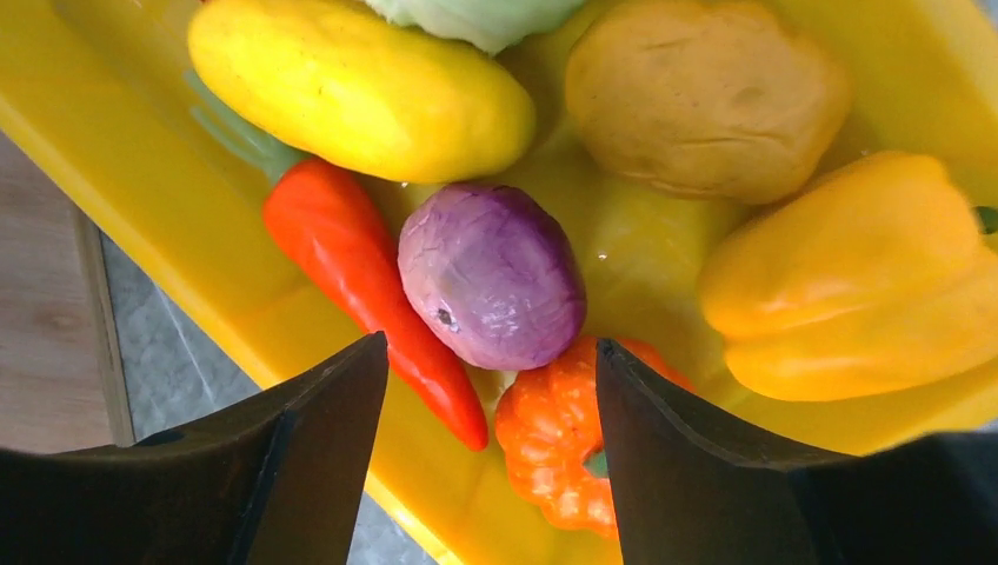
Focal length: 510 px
In this wrist-cam shot, is the red pepper seen at (324,220) right of the fingers? True or false?

false

how far do the fingers have to go forward to get to the red pepper seen at (324,220)
Round it.

approx. 6 centimeters

How much approach distance remains between the fingertips and the yellow tray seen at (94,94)? Round it.

approx. 11 centimeters

Need the left-right offset of the yellow tray wrt the fingertips. Round it.

17 centimeters to the left

